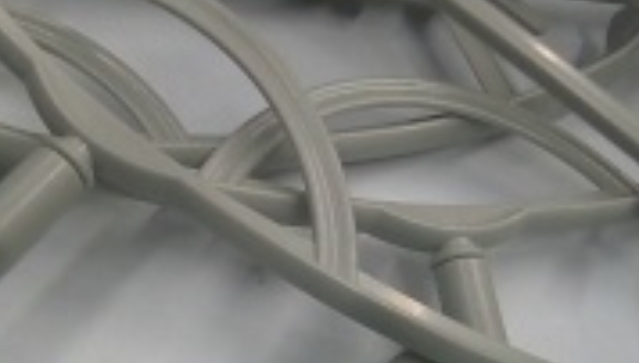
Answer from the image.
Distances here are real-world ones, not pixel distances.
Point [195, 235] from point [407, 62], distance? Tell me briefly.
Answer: Somewhere around 105 mm.
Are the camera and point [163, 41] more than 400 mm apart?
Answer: Nope
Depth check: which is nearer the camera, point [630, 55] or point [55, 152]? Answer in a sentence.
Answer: It looks like point [55, 152] is nearer.
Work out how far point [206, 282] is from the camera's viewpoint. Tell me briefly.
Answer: Around 189 mm.
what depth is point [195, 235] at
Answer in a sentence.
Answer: It's about 197 mm away.
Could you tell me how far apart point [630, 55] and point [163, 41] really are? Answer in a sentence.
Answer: My estimate is 164 mm.
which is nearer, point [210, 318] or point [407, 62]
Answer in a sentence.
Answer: The closer one is point [210, 318].
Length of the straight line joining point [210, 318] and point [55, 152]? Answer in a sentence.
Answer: My estimate is 53 mm.
